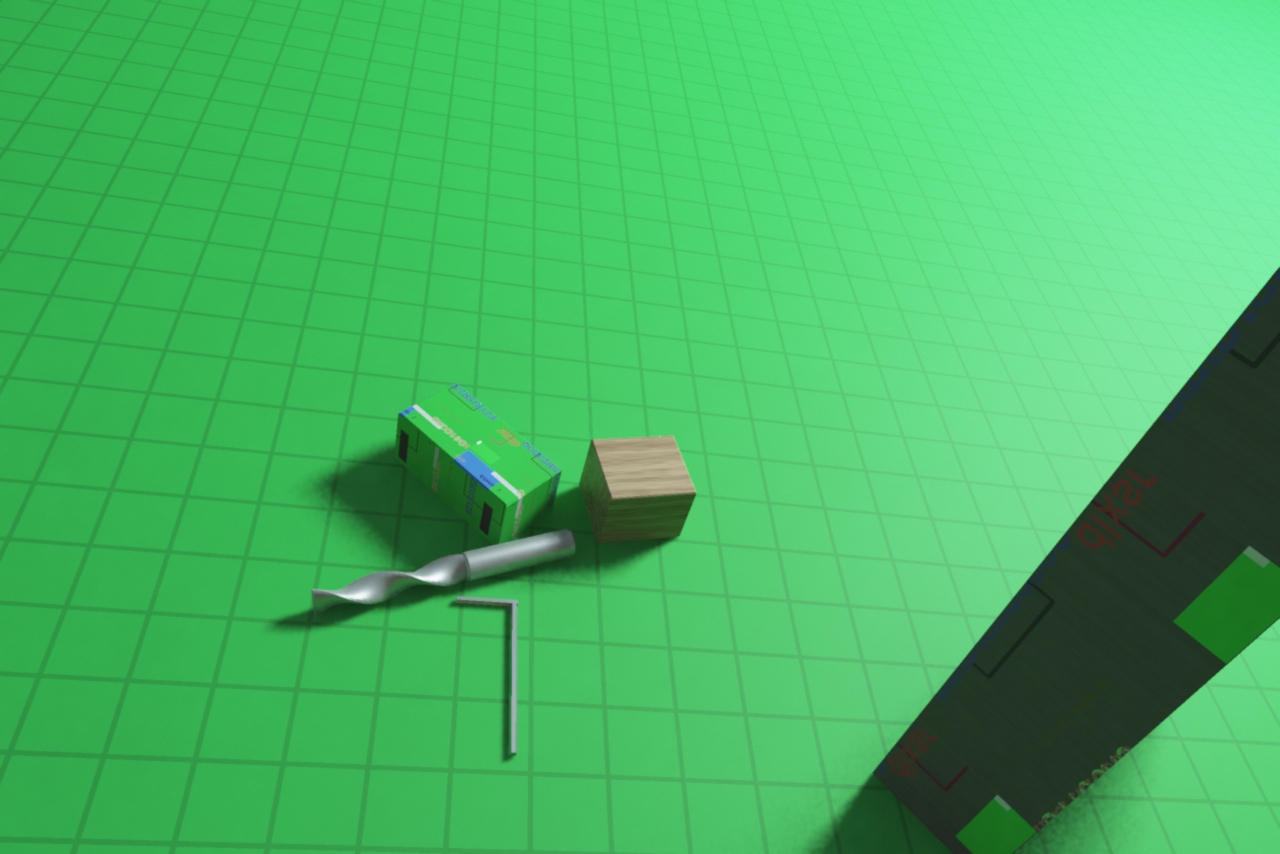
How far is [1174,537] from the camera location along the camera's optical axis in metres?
0.281

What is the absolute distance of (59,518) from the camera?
16.05 inches

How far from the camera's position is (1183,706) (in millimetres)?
470

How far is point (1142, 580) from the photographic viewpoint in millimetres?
293

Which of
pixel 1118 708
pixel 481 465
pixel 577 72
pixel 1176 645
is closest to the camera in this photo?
pixel 1176 645

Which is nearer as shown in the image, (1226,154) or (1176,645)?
(1176,645)

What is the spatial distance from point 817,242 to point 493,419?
311 millimetres

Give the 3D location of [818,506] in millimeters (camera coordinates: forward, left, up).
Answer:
(508, -88, -39)

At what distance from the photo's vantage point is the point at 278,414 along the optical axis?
471 millimetres

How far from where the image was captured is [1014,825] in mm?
363

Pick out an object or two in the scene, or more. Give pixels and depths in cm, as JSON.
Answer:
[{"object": "hex key", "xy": [513, 659], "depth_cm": 40.6}, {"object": "block", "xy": [636, 488], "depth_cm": 44.6}]

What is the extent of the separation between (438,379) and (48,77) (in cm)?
33.1

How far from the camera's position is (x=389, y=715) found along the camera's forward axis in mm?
381

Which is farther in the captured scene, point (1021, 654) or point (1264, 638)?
point (1264, 638)

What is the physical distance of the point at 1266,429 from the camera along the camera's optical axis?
25.3 centimetres

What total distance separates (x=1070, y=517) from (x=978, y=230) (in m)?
0.274

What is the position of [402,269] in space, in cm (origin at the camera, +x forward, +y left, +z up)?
(56.5, 13.0, 8.6)

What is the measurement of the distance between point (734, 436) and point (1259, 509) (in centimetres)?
29.0
